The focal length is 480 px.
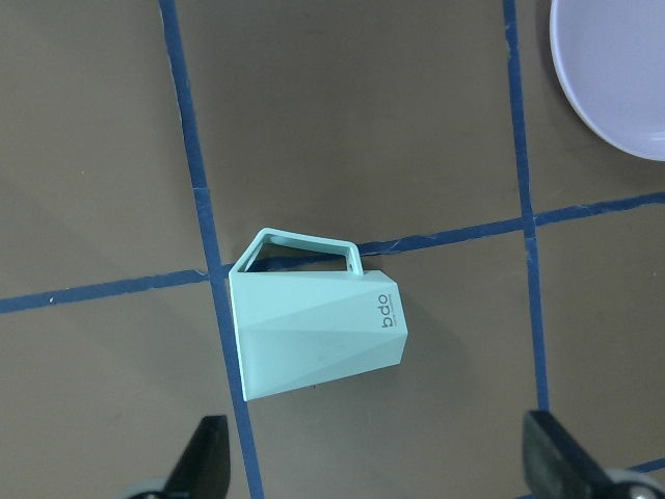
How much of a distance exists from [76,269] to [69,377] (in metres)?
0.076

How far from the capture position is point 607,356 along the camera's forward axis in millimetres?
409

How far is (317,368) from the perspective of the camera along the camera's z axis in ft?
0.954

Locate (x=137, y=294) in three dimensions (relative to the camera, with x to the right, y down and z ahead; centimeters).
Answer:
(-13.7, 3.0, 33.4)

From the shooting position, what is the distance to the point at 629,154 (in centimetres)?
38.6

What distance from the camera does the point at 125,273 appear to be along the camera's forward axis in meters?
0.331

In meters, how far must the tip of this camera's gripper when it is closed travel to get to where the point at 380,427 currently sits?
0.237

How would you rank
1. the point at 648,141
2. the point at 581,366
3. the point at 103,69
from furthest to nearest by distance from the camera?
the point at 581,366 → the point at 648,141 → the point at 103,69

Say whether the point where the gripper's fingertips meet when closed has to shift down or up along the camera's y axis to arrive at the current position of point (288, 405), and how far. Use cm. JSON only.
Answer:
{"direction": "down", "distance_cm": 5.9}

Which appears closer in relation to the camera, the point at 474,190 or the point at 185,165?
the point at 185,165

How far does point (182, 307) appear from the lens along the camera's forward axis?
1.118 feet

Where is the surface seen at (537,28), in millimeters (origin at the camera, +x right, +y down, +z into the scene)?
(150, -166, 358)

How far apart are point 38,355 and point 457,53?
1.189 ft

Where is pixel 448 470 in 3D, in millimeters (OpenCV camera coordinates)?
(93, 181, 397)

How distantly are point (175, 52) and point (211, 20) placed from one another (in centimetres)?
3.2

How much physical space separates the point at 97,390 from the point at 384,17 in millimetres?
331

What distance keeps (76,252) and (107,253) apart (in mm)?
20

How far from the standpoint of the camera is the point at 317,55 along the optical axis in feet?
1.096

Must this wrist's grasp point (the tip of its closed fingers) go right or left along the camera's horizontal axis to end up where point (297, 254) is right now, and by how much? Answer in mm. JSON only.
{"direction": "left", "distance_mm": 40}

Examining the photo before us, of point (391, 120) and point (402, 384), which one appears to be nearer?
point (391, 120)

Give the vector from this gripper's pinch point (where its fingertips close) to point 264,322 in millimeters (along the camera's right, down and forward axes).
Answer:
(-53, -16, 118)

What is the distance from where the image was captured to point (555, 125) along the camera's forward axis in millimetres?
371

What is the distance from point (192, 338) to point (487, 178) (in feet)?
0.818

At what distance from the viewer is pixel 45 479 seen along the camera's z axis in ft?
1.115

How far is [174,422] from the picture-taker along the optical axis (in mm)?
351

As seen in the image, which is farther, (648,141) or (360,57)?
(648,141)

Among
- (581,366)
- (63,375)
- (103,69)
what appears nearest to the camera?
(103,69)
